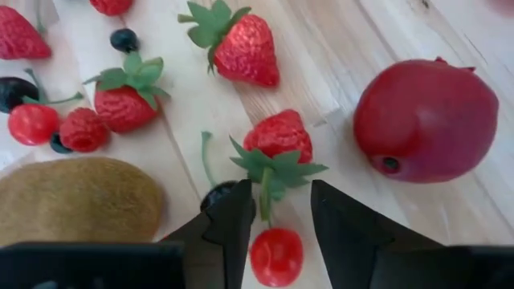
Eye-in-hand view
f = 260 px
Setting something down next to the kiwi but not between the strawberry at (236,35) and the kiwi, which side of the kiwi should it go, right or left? left
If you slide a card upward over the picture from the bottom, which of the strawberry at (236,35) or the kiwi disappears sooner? the kiwi
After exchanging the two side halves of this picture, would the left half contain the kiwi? no
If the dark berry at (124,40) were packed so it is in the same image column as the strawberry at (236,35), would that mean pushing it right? yes
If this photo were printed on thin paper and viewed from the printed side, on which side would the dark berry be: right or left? left
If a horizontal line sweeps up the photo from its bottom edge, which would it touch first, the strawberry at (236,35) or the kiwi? the kiwi
